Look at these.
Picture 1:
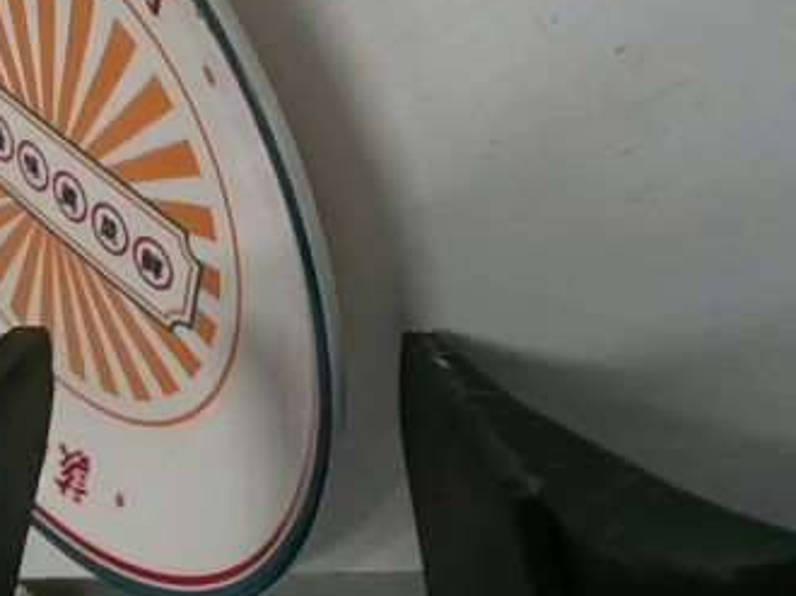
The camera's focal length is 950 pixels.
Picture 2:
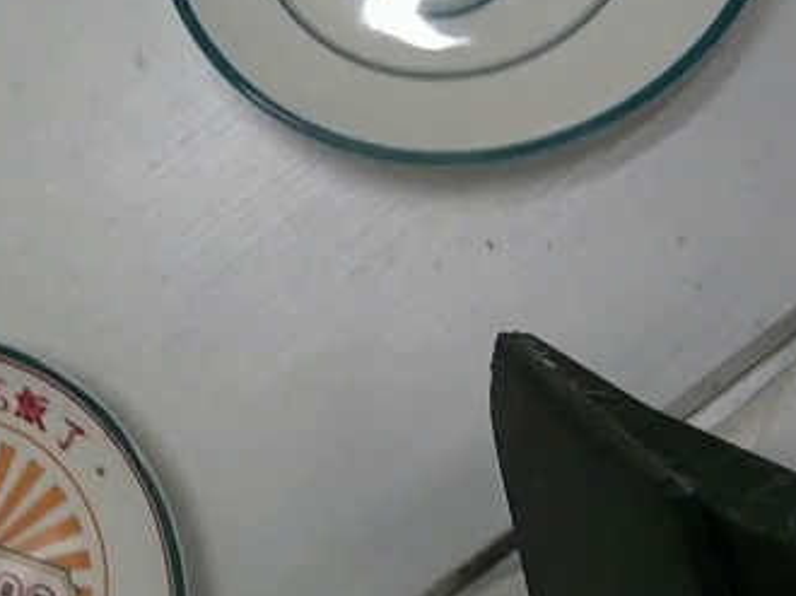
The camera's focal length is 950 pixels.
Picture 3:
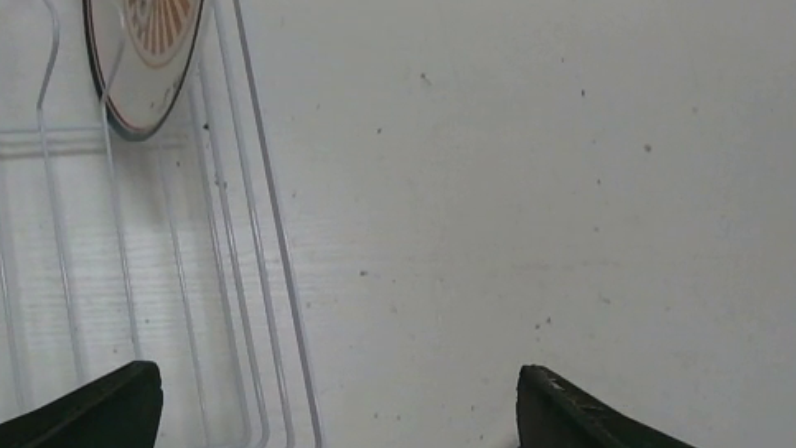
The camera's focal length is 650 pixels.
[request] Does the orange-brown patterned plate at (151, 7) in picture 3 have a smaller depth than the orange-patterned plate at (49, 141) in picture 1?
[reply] no
